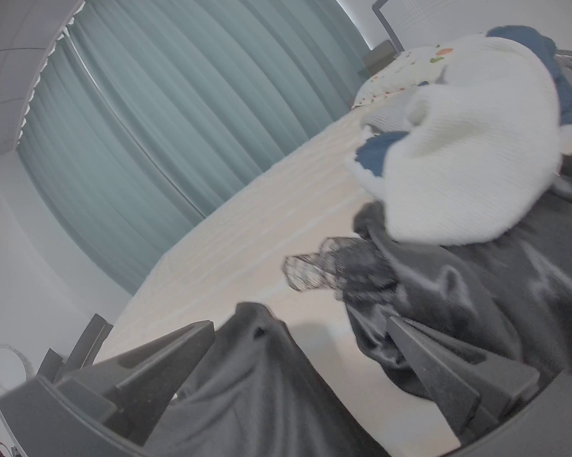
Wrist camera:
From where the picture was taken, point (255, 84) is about 1034 mm away.
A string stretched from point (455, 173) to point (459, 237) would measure 31 mm.
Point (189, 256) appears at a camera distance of 620 mm.
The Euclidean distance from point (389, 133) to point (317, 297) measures 154 mm.
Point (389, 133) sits 135 mm from the camera.
